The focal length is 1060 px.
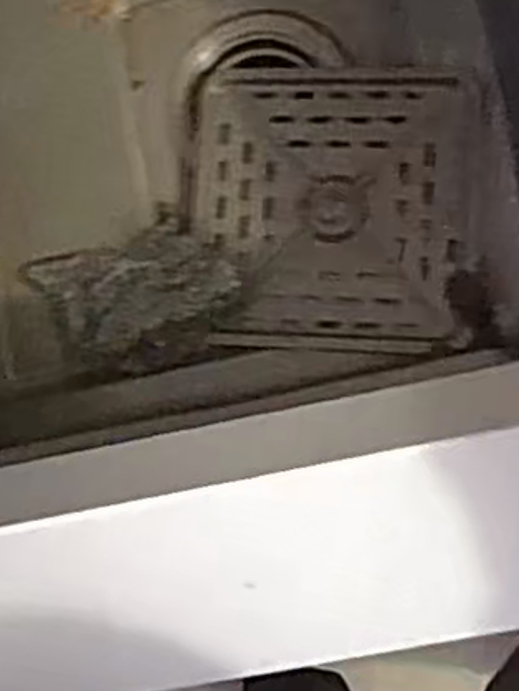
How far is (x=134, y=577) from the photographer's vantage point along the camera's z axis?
383 mm

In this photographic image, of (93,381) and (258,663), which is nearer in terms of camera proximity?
(258,663)

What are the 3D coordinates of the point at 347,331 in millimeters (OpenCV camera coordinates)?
(49, -8, 595)

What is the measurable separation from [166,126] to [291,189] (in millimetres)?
85

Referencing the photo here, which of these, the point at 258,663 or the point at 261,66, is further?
the point at 261,66

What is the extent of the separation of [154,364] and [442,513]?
24.5 cm

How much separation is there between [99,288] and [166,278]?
4.1 cm

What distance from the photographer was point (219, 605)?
1.257 feet

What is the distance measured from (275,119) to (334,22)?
65mm

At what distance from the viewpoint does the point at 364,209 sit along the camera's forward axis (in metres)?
0.592

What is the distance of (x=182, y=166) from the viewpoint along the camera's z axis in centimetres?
61.3

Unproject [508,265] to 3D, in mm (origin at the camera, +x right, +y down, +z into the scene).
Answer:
(134, -43, 576)

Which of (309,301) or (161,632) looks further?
(309,301)

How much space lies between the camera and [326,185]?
59.7cm

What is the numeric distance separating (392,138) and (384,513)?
0.908 feet

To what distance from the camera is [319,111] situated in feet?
1.969

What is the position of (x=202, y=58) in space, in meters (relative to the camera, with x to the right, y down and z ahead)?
(-0.033, -0.168, 0.614)

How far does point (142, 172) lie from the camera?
24.24 inches

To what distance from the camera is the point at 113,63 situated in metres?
0.621

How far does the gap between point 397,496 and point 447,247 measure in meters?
0.237

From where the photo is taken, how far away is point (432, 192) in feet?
1.914
